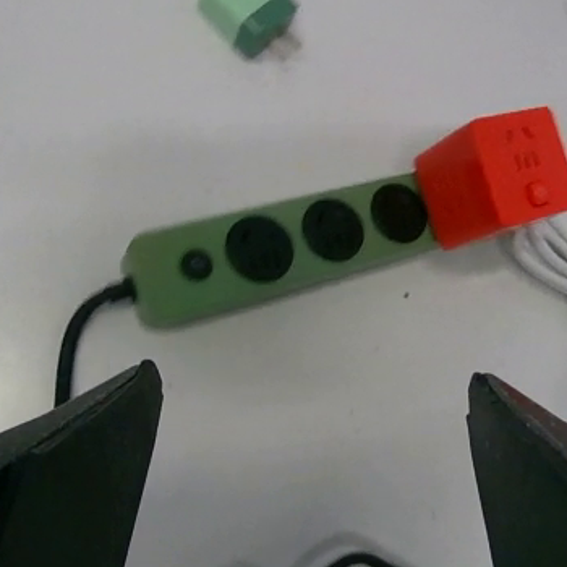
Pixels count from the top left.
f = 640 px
When the red cube-shaped socket block @ [496, 175] is moved to the green power strip @ [204, 268], does it go right or left in the photo?
=> left
If the red cube-shaped socket block @ [496, 175] is your reference, is the green power strip @ [204, 268] up or down in this image?
=> down
Is the red cube-shaped socket block @ [496, 175] too wide to fit in the gripper, which opens to 4 cm?
=> yep
